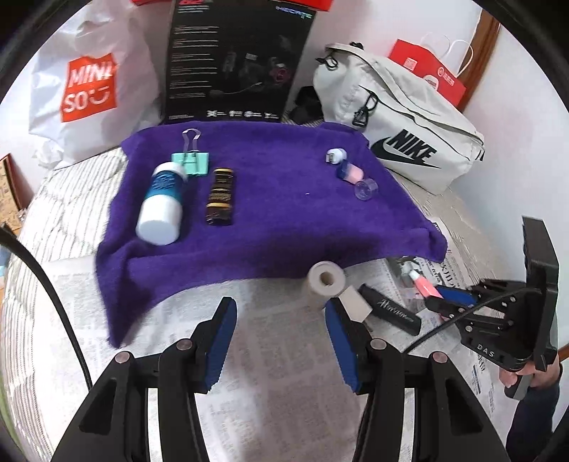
Q: I'm wondering whether the dark amber bottle is less wide than 2.2 in. Answer yes or no.
A: yes
Q: the mint binder clip or the white Nike bag nearer to camera
A: mint binder clip
Q: What depth would a depth sensor at the camera report for the dark amber bottle, in inches? Just the number.
A: 7.9
Q: I need to know which of the purple towel and the white roll is farther from the camera.
A: purple towel
